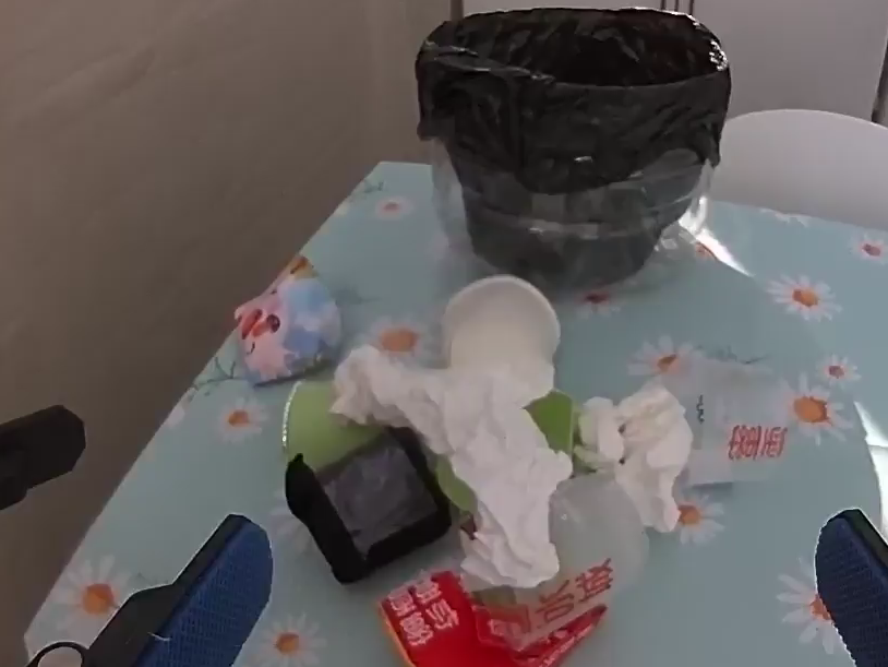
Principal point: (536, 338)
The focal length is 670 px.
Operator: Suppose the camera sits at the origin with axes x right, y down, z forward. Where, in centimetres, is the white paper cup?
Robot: (-2.0, -0.6, 39.3)
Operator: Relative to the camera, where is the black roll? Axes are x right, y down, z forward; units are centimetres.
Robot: (-8.6, 8.5, 33.4)
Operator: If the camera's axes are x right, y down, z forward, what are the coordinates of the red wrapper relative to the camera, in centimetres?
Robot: (-2.0, 15.7, 30.0)
